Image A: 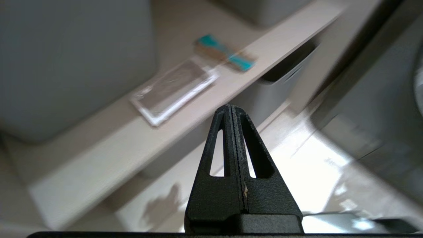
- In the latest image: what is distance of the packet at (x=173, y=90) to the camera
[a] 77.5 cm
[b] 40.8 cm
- b
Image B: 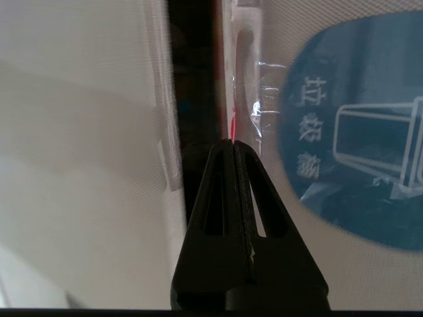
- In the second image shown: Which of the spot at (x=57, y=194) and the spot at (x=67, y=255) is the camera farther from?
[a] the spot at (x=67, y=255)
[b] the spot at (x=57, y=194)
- a
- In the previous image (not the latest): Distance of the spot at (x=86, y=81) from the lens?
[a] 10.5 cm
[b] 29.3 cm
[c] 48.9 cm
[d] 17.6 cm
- b
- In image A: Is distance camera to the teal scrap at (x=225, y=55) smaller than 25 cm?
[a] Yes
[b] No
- b
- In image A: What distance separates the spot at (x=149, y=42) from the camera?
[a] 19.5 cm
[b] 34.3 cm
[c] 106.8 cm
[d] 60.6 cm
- b
